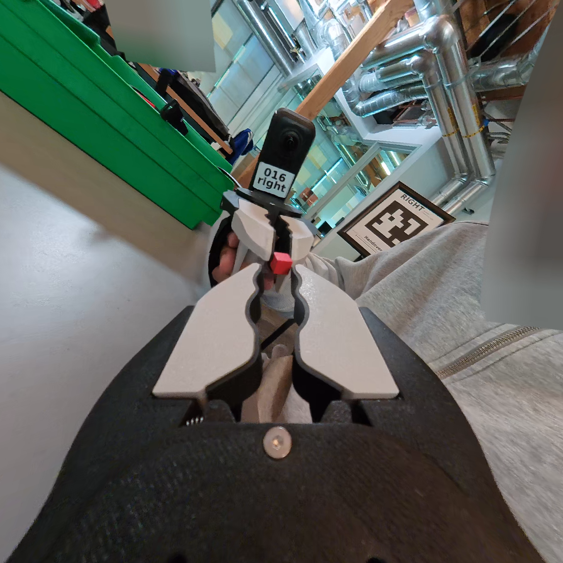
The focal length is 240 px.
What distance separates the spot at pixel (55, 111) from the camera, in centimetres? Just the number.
27.5

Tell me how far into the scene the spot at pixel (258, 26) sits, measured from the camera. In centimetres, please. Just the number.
474.5

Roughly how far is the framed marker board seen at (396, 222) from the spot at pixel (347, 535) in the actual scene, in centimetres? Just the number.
94.2

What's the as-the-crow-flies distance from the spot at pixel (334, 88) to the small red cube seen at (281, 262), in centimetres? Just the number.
305.1

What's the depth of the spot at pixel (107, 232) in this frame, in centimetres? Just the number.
22.9

